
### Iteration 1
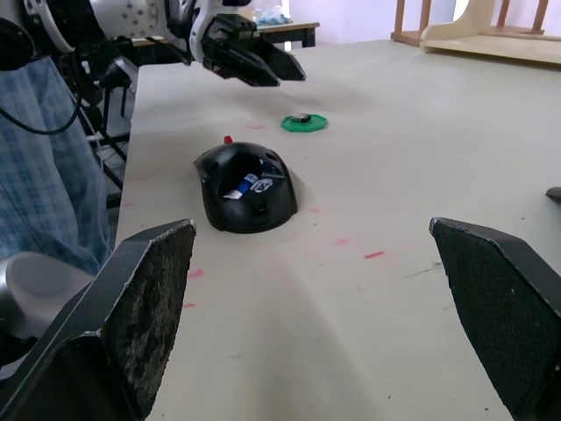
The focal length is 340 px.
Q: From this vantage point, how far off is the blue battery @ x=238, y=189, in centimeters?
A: 21.3
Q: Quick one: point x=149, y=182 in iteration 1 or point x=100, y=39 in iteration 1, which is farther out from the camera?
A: point x=100, y=39 in iteration 1

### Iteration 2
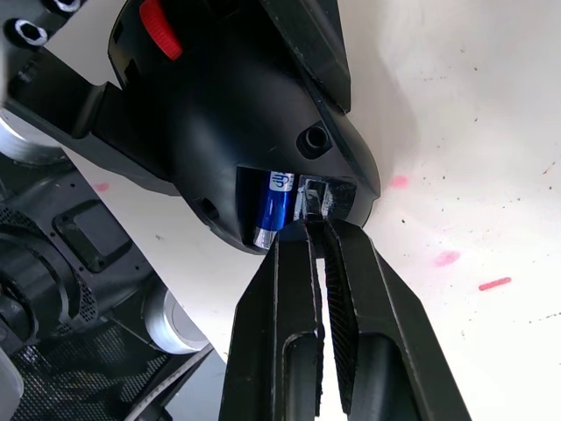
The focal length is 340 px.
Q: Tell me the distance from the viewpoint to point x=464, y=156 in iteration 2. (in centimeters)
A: 11.5
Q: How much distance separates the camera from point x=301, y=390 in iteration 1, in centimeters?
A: 11.7
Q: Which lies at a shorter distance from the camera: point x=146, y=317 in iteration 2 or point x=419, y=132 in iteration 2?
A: point x=419, y=132 in iteration 2
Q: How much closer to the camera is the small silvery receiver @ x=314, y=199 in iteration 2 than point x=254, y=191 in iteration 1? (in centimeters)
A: 9.6
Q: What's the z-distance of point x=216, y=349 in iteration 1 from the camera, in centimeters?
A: 13.3
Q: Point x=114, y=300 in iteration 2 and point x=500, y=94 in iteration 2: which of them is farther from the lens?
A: point x=114, y=300 in iteration 2
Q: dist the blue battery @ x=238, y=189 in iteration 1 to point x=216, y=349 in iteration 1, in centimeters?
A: 10.4
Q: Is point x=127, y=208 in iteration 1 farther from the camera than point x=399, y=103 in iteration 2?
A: Yes.
